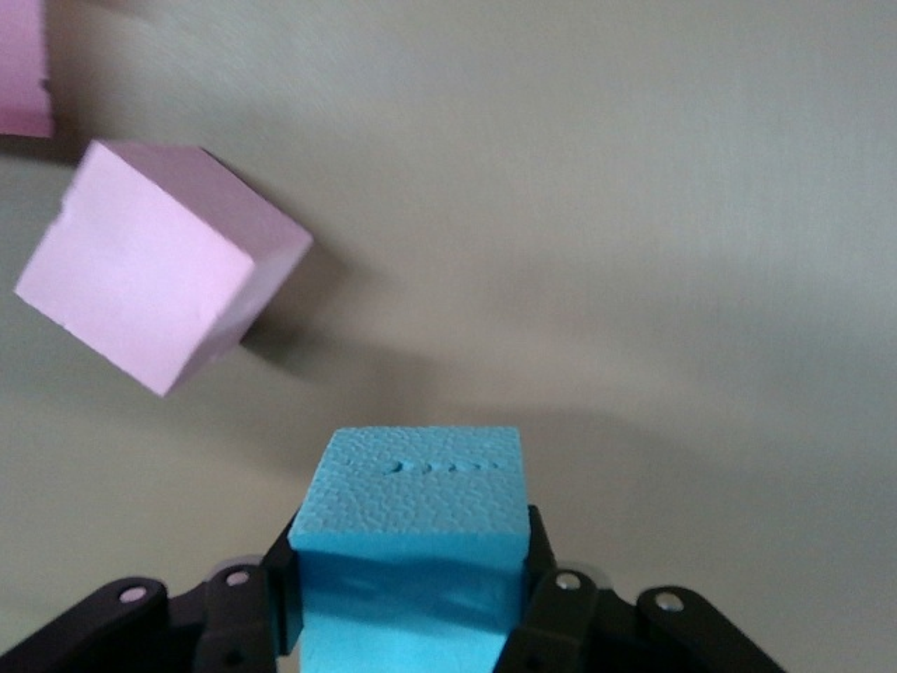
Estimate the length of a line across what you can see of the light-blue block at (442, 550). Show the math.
Actual size ≈ 5.5 cm
Endpoints: (296, 550), (526, 550)
Apparent size = 526 - 296 = 230 px
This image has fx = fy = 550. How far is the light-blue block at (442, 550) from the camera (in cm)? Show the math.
Depth = focal length · actual size / apparent size = 550 · 5.5 / 230 = 13.2 cm
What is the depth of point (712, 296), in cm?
22.2
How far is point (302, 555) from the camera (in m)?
0.130
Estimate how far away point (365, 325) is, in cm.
23.7
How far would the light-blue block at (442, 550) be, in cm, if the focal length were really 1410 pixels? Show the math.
Depth = focal length · actual size / apparent size = 1410 · 5.5 / 230 = 33.7 cm
